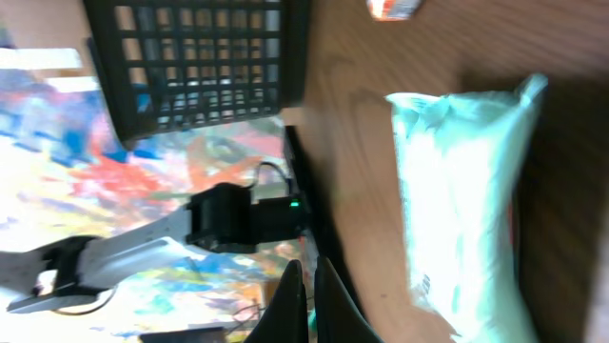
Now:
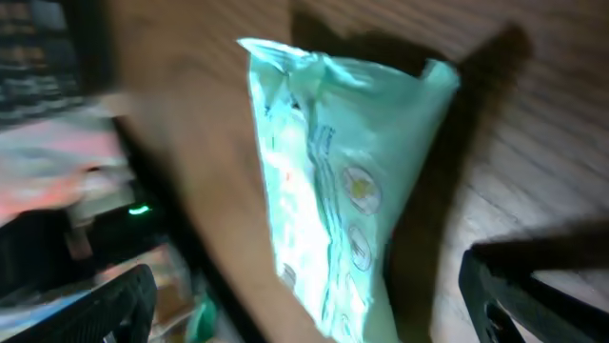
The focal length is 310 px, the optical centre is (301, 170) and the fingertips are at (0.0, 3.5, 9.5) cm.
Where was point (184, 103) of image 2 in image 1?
[355, 125]
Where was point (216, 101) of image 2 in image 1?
[385, 129]
